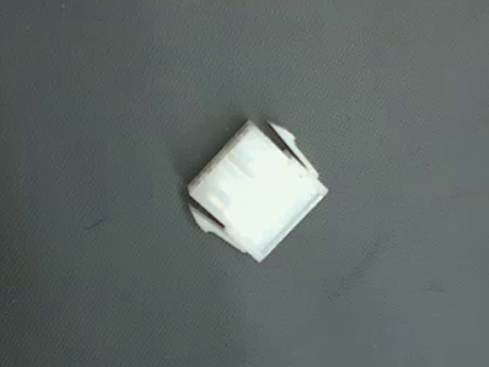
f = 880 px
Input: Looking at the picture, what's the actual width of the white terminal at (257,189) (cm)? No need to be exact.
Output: It's about 3 cm across.
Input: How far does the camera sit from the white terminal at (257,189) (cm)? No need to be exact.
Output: I'd estimate 21 cm.
